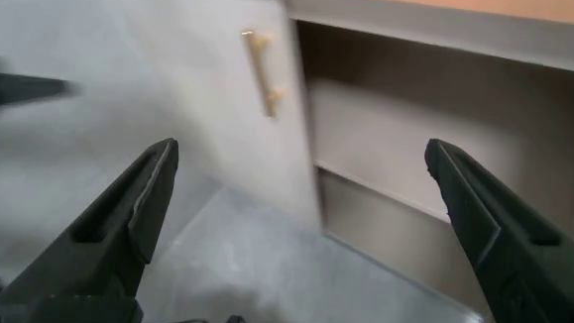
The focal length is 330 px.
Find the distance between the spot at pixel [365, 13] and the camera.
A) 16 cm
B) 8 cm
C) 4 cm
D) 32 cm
D

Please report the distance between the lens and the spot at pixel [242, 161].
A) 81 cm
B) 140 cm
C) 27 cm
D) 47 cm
A

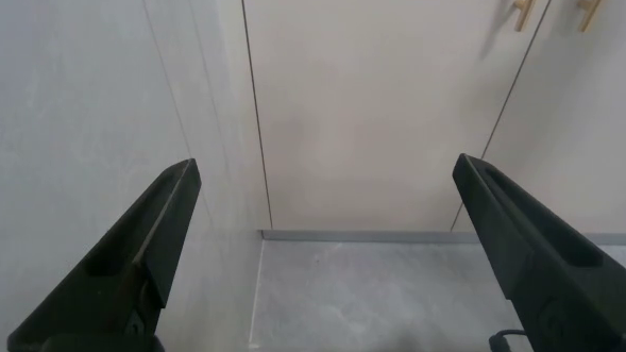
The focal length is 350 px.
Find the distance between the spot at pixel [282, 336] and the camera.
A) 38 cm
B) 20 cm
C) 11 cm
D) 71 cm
D

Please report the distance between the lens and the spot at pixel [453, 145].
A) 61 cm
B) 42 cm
A

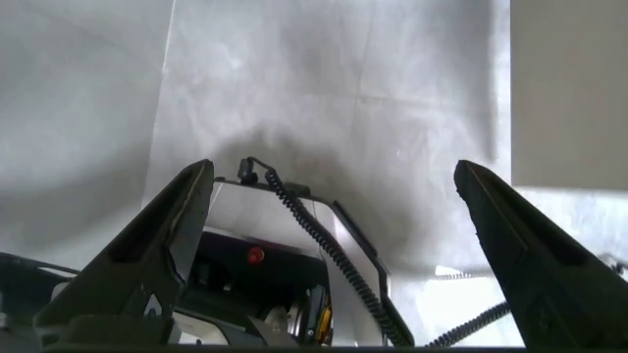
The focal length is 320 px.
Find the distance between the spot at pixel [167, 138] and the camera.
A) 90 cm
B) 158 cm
A

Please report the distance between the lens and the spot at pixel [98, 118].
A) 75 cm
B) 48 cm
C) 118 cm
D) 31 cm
A

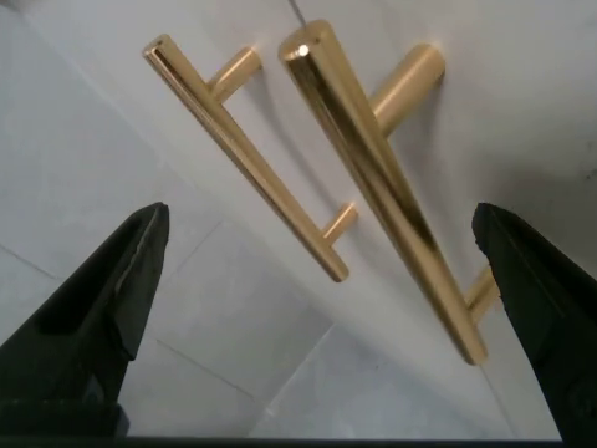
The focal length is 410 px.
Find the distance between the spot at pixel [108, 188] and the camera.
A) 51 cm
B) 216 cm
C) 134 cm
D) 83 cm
A

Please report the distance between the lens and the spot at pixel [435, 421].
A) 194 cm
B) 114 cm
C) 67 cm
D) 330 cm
C

